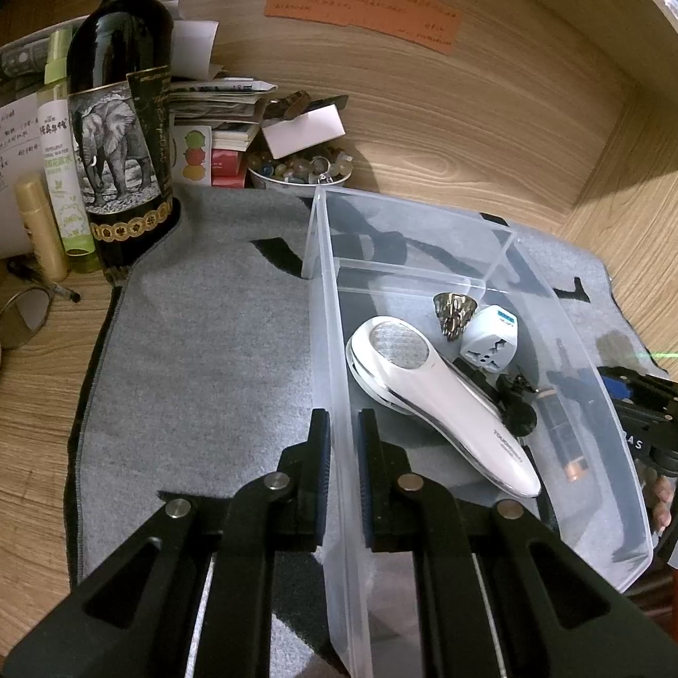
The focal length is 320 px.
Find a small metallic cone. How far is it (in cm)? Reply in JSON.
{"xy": [454, 314], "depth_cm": 22.2}
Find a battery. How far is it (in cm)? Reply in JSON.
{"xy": [564, 440], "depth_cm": 19.2}
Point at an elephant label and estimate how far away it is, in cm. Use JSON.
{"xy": [119, 131], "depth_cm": 11.9}
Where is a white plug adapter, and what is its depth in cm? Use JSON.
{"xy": [490, 341], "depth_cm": 20.2}
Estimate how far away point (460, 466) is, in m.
0.17
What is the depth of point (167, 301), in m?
0.20
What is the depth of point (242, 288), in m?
0.22
